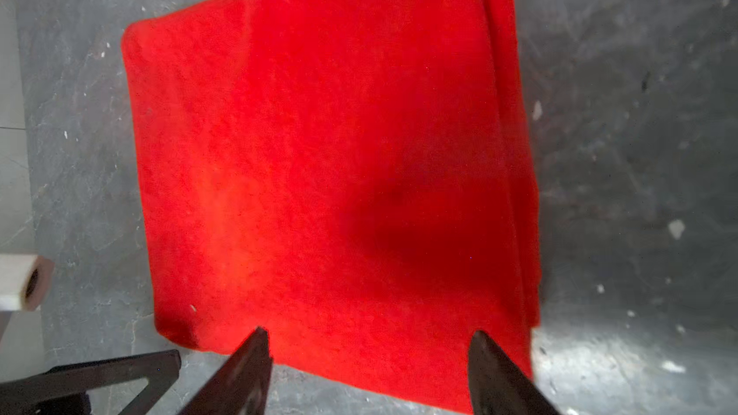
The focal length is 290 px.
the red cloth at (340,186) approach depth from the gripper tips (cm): 7.3
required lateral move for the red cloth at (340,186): left
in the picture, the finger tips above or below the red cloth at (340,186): below
